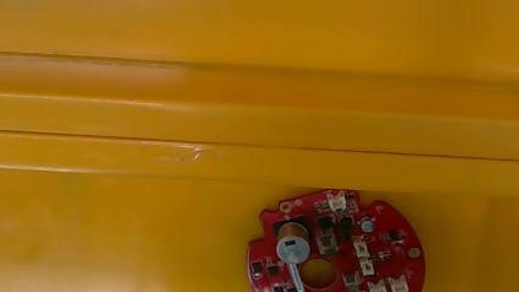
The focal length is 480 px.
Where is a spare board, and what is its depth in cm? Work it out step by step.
Location: (334, 266)
Opposite edges: (248, 265), (425, 265)
Size in the image = 425 - 248 = 177 px
Physical size ≈ 9.1 cm
Distance from the camera = focal length * physical size / size in the image = 480 * 9.1 / 177 = 24.7 cm
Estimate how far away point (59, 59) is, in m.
0.233
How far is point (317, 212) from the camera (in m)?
0.247
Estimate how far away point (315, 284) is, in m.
0.263
